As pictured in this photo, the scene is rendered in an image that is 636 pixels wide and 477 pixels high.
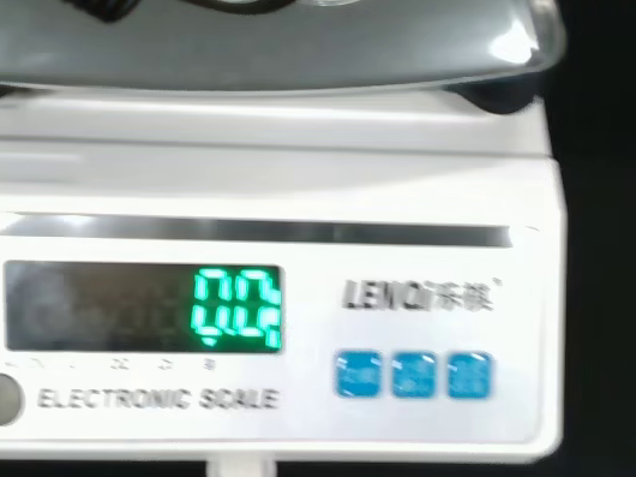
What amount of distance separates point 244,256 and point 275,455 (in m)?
0.063

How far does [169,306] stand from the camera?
0.228m

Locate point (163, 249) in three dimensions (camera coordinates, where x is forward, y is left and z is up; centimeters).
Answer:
(22.7, 4.7, -0.3)

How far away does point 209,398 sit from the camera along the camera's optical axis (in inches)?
9.03

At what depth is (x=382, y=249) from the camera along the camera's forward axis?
0.232m

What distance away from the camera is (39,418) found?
22.7 cm

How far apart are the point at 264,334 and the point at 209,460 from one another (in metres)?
0.043

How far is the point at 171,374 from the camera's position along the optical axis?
0.229 m

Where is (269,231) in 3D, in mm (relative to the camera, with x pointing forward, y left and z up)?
(229, 15, 2)

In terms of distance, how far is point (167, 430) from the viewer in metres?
0.228

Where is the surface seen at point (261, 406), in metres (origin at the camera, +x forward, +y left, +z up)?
(0.230, 0.018, -0.052)

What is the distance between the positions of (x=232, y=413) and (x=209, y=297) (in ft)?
0.121

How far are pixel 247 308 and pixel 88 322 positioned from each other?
4.8 cm

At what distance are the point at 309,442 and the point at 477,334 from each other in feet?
0.207

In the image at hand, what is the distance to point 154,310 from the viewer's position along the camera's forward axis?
228mm

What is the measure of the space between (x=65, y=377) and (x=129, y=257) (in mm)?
41

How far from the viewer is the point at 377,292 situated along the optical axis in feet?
0.760

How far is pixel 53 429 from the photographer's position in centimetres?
22.7
